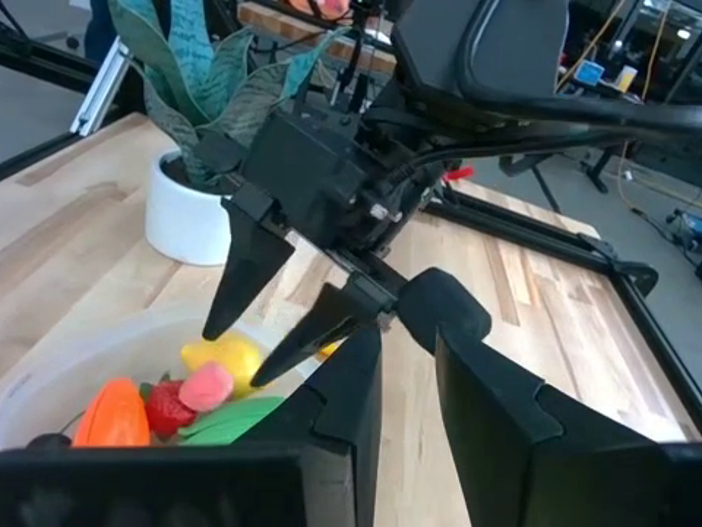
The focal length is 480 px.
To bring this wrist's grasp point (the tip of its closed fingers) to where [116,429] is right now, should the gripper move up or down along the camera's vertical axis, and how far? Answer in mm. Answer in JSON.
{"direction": "down", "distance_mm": 69}

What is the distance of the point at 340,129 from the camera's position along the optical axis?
0.696ft

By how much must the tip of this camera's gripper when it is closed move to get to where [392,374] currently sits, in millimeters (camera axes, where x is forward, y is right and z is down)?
(296, 20, 75)

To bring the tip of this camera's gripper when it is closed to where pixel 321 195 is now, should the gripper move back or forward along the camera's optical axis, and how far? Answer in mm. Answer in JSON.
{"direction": "forward", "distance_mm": 98}

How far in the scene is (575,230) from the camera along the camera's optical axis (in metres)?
0.772

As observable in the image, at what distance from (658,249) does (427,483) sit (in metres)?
3.733

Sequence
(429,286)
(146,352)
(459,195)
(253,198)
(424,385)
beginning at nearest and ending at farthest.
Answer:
(429,286) → (253,198) → (146,352) → (424,385) → (459,195)

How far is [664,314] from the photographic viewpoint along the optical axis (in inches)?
100.36

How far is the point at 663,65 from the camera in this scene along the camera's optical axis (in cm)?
409.8

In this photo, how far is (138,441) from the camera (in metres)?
0.256

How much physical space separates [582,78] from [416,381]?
4.019 metres

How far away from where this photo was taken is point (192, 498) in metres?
0.037

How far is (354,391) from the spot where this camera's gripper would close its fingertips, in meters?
0.039

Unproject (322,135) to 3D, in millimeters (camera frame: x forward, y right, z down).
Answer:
(206, -12, -55)

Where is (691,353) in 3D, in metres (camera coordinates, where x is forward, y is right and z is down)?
(2.281, 1.696, 0.449)

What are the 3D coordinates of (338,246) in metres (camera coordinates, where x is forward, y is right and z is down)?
(0.226, -0.006, -0.008)

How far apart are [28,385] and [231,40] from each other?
25.9 centimetres

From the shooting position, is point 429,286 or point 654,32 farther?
point 654,32

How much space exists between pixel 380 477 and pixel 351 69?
4.604 ft

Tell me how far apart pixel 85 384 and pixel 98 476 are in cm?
29.6

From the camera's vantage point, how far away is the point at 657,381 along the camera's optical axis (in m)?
0.511

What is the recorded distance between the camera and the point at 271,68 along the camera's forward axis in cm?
32.0

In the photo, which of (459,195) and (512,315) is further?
(459,195)

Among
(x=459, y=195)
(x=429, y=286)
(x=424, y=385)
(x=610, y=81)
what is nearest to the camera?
(x=429, y=286)

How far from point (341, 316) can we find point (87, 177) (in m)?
0.392

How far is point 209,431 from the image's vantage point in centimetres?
26.9

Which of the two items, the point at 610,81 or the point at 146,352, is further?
the point at 610,81
